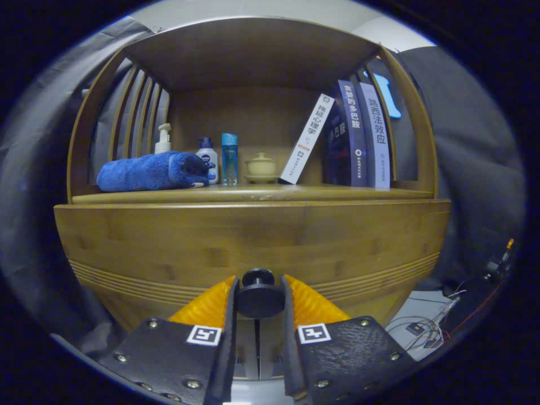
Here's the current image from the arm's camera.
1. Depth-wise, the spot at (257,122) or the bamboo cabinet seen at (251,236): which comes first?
Looks like the bamboo cabinet seen at (251,236).
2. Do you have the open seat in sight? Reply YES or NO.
NO
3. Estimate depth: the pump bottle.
It's about 38.7 centimetres away.
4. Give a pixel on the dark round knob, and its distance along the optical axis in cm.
(258,297), 12.1 centimetres
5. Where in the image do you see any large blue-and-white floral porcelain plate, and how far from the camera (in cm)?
This photo doesn't show any large blue-and-white floral porcelain plate.
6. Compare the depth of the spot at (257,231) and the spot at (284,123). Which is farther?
That's the spot at (284,123).
